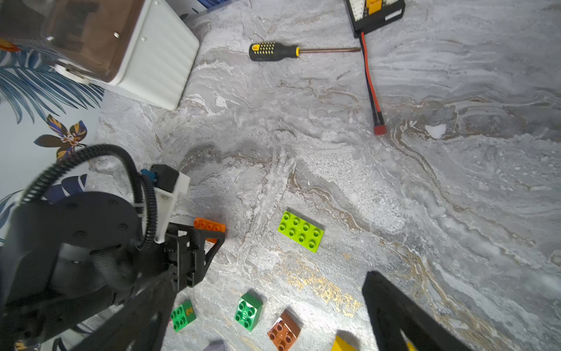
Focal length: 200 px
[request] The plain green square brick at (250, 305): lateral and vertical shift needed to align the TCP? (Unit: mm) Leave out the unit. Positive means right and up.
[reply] -33, -207
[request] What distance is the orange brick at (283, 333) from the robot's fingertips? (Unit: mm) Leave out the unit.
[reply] 232
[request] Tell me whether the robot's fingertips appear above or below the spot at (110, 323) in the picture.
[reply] above
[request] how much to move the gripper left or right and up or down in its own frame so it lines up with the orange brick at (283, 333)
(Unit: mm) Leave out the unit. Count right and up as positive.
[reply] 15, -215
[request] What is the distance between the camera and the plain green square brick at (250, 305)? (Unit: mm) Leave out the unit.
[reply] 291
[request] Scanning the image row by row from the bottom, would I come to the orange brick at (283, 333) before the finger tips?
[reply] yes
